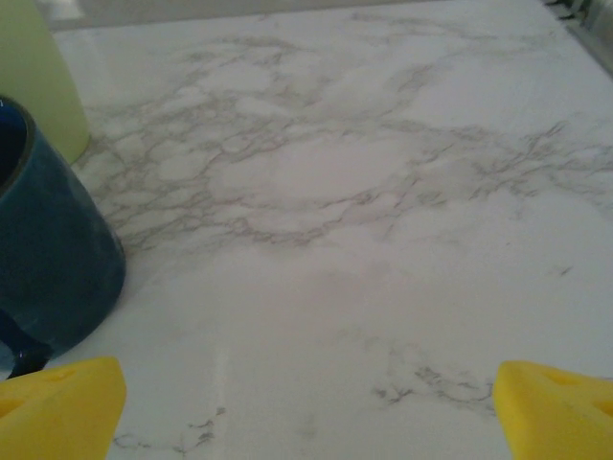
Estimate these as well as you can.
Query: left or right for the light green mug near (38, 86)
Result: left
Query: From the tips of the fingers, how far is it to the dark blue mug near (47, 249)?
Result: 4 inches
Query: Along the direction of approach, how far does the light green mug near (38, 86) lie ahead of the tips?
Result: 6 inches
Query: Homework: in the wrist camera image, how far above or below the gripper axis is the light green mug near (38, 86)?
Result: up: 2 inches
